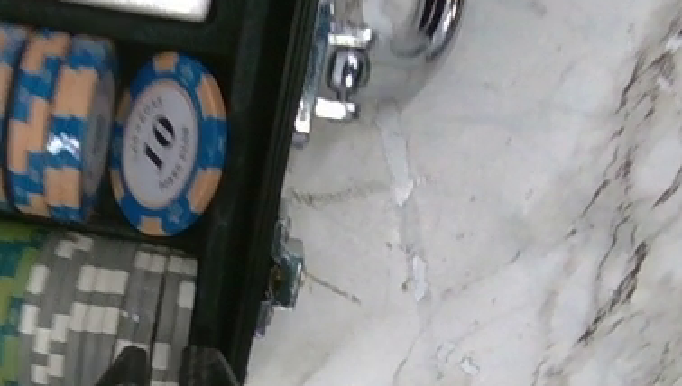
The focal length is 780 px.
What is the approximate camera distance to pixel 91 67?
15.1 centimetres

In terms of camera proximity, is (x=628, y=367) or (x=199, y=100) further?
(x=628, y=367)

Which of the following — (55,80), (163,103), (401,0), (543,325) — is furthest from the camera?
(543,325)

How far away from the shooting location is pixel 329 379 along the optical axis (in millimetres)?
215

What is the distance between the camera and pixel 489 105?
0.669ft

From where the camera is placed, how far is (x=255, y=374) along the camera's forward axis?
0.212 meters

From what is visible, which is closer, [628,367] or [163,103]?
[163,103]

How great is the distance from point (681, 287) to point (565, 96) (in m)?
0.061

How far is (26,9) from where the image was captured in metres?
0.162

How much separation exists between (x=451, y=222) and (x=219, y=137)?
0.076 m

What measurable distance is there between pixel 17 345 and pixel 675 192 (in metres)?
0.165

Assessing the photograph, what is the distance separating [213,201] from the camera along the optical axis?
16.2cm

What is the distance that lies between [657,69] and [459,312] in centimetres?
7.6

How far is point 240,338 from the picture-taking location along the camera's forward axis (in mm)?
169

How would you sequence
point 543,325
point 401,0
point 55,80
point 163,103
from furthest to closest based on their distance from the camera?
point 543,325, point 401,0, point 163,103, point 55,80

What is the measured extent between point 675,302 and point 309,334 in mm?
97

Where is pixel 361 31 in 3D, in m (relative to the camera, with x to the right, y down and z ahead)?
(0.003, -0.033, 0.166)

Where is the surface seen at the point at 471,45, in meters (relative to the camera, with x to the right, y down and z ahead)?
(0.030, -0.035, 0.200)

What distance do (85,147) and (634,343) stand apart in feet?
0.509

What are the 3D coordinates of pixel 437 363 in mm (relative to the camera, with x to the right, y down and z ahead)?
(26, 47, 217)

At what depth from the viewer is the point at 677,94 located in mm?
208

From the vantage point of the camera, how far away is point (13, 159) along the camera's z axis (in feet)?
0.482

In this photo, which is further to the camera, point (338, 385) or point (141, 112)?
point (338, 385)
